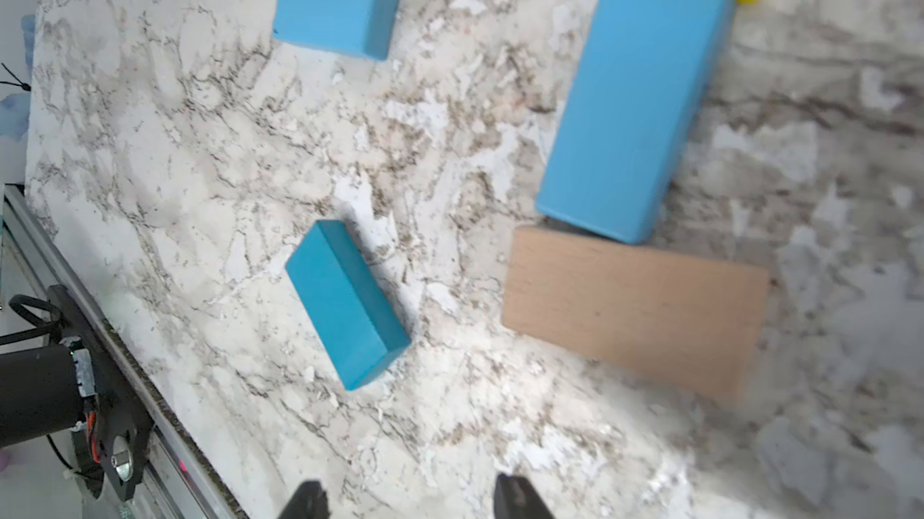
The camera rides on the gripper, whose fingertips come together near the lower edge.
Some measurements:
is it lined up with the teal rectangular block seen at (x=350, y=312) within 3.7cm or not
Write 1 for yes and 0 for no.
1
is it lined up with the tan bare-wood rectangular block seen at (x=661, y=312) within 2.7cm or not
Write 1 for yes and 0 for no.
0
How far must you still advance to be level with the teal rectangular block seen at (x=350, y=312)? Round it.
9cm
